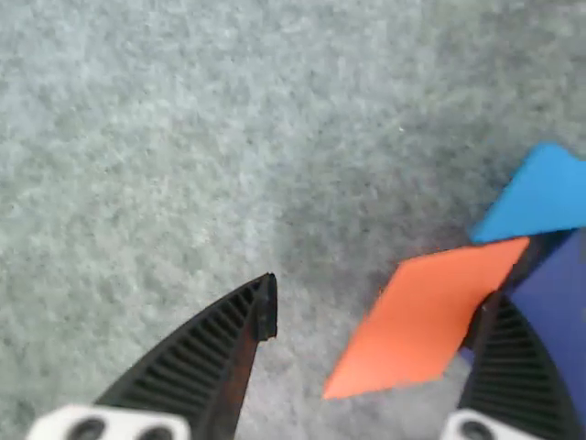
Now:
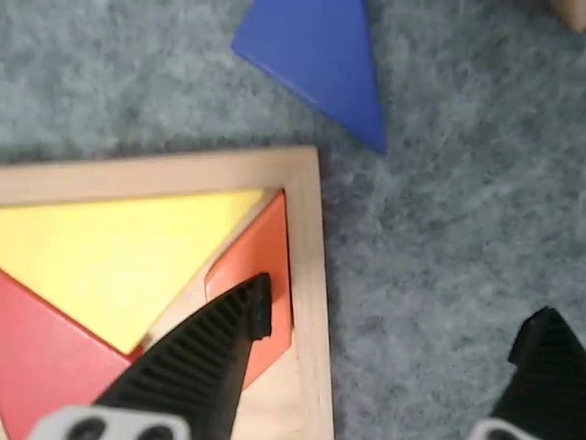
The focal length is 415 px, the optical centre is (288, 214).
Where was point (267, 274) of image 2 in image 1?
moved
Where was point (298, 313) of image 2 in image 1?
out of view
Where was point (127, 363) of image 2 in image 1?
out of view
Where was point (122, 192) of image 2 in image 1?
out of view
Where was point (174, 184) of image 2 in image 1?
out of view
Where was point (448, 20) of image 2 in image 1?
out of view
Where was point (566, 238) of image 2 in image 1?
out of view
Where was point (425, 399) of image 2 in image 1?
out of view
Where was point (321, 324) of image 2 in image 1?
out of view
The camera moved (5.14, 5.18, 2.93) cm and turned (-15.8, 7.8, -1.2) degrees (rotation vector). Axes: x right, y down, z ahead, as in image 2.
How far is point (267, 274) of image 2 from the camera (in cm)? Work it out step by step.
Match in image 1: it moved, so can't triangulate
Depth by eye ~ 12.2 cm
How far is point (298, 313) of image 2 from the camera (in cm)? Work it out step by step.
Match in image 1: out of view, so can't triangulate
Depth by eye ~ 13.0 cm
